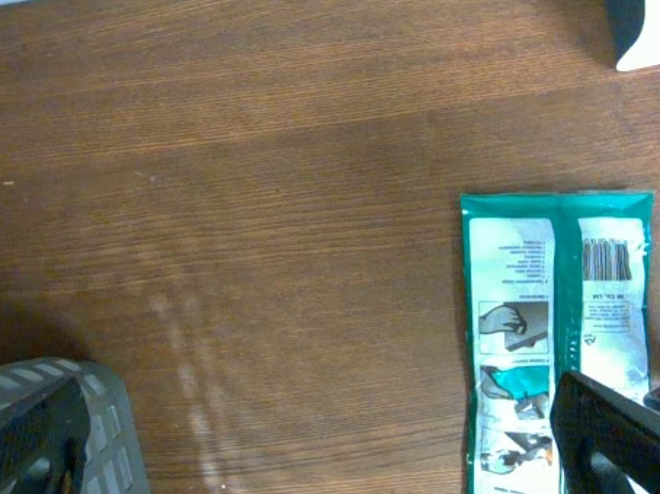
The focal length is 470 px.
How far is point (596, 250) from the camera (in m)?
0.35
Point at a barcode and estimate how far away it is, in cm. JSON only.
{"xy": [606, 268], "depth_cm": 34.5}
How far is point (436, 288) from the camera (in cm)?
37.0
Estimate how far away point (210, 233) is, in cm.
38.5
